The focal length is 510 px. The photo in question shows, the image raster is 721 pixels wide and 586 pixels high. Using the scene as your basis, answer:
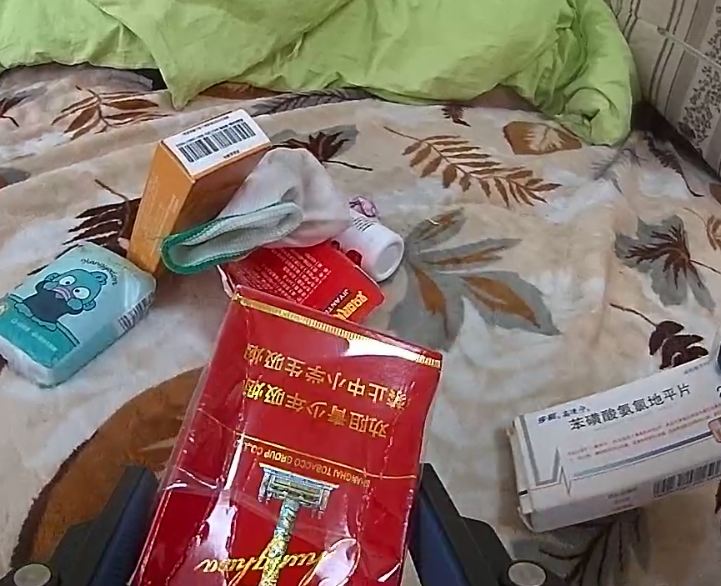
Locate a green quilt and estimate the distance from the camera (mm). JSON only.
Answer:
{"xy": [248, 4], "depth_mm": 484}

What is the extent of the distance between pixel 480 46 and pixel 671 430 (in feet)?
1.912

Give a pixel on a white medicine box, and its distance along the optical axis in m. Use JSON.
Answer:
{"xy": [645, 453], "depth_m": 0.149}

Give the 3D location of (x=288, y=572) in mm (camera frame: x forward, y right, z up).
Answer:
(88, -12, -54)

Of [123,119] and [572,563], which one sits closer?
[572,563]

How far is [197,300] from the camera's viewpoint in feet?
0.821

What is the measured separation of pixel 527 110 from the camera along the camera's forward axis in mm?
690

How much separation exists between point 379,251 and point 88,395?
164 mm

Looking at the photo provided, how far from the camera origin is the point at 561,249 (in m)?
0.359

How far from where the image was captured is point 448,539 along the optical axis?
8.6 cm

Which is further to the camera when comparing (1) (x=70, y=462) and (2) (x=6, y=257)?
(2) (x=6, y=257)

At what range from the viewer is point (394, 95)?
60.0 centimetres

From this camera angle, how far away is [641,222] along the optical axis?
0.445 m

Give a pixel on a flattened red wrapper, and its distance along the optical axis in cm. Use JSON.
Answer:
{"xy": [307, 282], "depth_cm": 25.7}

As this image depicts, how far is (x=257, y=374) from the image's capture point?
11.0 cm

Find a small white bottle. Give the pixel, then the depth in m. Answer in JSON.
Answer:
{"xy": [370, 241], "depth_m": 0.279}

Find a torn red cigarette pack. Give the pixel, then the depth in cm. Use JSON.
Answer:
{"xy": [291, 478], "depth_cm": 9.9}

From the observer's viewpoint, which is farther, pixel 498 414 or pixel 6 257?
pixel 6 257

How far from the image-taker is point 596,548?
16.8cm

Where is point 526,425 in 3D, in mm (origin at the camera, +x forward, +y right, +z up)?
(194, 68, -51)

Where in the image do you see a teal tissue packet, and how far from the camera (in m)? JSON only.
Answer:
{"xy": [70, 320], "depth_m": 0.193}

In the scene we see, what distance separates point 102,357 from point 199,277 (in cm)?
7.4

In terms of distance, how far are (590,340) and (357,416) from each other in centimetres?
21.6
